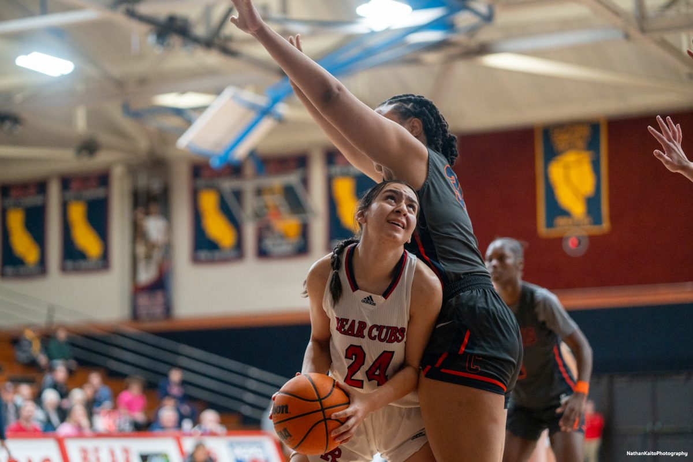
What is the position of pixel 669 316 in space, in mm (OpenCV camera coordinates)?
(5399, 1423, 14422)

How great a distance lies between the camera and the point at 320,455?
3738mm

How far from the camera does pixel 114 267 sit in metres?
20.1

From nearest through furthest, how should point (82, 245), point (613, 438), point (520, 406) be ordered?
point (520, 406) → point (613, 438) → point (82, 245)

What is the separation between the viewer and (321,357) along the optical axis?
374 cm

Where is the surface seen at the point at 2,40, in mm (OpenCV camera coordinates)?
(-6261, -3469, 15688)

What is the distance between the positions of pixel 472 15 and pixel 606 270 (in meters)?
5.90

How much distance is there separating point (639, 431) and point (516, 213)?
522cm

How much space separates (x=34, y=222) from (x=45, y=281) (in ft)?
4.85

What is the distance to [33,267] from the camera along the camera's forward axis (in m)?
20.8

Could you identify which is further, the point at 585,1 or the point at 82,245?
the point at 82,245

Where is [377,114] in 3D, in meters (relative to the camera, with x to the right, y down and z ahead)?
(0.12, -0.45, 3.34)

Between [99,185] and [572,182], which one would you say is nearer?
[572,182]

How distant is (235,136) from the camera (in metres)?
13.0

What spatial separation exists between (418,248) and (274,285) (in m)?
15.4

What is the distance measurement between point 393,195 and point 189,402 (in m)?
15.7

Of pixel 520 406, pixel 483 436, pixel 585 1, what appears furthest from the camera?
pixel 585 1

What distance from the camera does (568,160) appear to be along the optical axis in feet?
53.7

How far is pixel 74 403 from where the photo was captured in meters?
13.5

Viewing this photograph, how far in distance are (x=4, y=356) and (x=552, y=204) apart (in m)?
12.0

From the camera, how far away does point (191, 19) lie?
15.2 metres

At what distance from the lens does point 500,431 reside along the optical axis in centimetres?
342

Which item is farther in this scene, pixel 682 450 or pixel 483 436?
pixel 682 450
